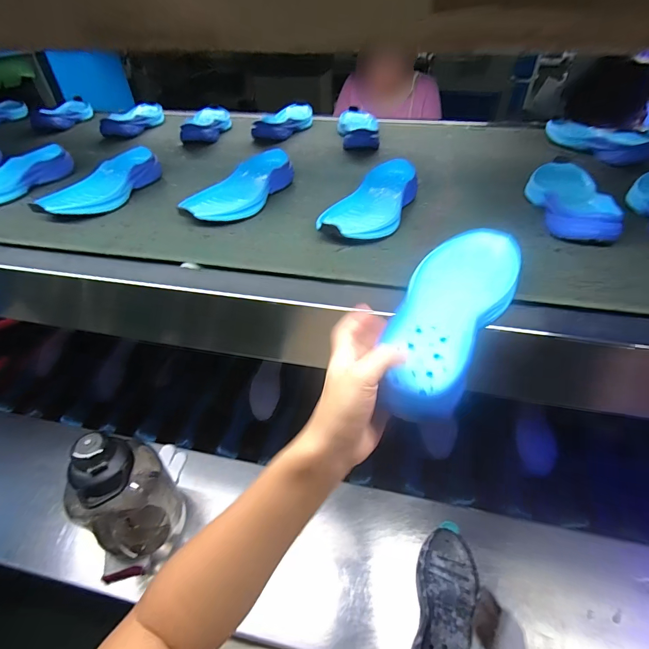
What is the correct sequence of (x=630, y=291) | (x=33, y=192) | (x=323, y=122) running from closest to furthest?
1. (x=630, y=291)
2. (x=33, y=192)
3. (x=323, y=122)

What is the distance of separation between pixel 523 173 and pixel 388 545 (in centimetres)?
83.9

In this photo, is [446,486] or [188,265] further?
[446,486]

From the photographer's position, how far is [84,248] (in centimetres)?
46.0

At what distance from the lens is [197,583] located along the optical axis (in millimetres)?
255

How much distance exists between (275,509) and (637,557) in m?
0.674

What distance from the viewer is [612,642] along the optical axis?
48.5 cm

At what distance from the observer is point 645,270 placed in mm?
404

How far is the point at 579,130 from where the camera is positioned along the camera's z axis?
0.738 meters

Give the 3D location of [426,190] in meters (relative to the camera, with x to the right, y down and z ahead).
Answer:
(0.167, -0.218, 0.587)

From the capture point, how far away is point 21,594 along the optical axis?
101.8 cm

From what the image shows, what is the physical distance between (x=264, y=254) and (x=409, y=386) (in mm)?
257

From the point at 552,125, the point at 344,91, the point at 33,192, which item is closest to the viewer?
the point at 33,192

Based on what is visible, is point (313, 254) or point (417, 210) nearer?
point (313, 254)

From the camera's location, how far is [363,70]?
1220mm

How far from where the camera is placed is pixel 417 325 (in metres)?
0.323

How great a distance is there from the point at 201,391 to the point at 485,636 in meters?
0.695

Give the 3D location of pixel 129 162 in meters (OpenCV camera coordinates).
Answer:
(-0.326, -0.272, 0.603)

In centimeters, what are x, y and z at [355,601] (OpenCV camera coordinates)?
(6.9, 62.1, 80.9)

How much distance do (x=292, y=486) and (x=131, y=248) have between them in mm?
374

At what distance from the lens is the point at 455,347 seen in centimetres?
30.5

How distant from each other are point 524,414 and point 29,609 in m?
1.446

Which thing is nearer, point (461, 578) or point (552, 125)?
point (461, 578)
